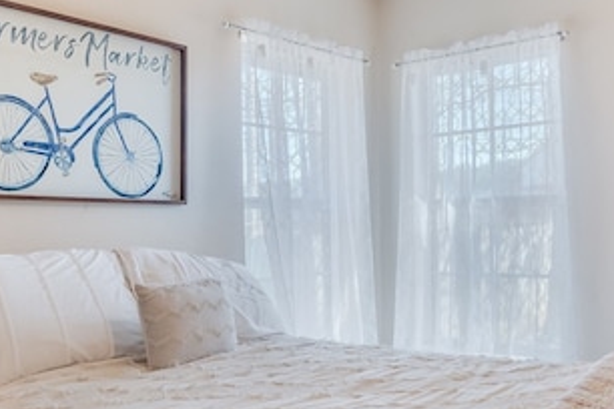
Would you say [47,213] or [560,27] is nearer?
[47,213]

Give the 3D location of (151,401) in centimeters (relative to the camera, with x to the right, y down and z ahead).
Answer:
(-37, 48, 161)

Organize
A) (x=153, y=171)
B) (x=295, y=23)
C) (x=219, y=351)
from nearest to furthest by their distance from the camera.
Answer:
(x=219, y=351)
(x=153, y=171)
(x=295, y=23)

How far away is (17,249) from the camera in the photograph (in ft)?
7.61

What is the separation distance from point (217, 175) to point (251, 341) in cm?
88

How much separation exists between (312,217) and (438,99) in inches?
37.3

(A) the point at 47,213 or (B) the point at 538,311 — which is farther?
(B) the point at 538,311

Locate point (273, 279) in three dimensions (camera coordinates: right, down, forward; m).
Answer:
(-0.16, 0.36, 3.15)

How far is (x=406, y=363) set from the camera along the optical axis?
2.07 metres

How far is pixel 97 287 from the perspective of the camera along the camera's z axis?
85.0 inches

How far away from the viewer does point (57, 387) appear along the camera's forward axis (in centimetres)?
173

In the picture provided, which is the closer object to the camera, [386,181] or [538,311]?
[538,311]

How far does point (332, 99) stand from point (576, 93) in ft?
3.97

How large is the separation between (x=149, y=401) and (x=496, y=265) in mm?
2158

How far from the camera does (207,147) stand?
298 cm

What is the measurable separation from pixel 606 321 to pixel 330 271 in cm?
133

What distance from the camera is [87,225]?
99.4 inches

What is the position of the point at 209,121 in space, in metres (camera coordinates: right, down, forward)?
(-0.44, -0.38, 3.00)

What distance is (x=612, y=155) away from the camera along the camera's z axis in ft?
10.0

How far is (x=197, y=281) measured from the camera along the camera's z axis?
2244 mm

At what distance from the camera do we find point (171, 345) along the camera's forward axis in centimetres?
202

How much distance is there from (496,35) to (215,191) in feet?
5.43

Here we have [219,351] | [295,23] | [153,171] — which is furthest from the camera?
[295,23]
